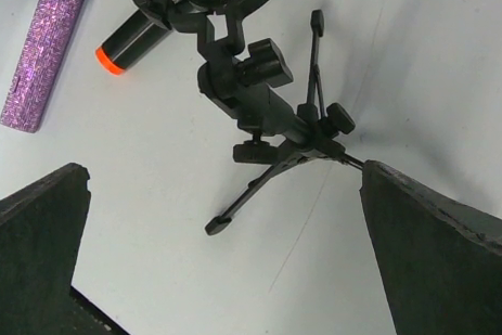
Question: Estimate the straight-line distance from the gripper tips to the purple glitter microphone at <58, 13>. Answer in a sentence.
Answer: The purple glitter microphone at <58, 13> lies roughly 38.1 cm from the fingertips.

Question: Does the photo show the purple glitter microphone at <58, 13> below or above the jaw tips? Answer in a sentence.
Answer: The purple glitter microphone at <58, 13> appears above the jaw tips in the photo.

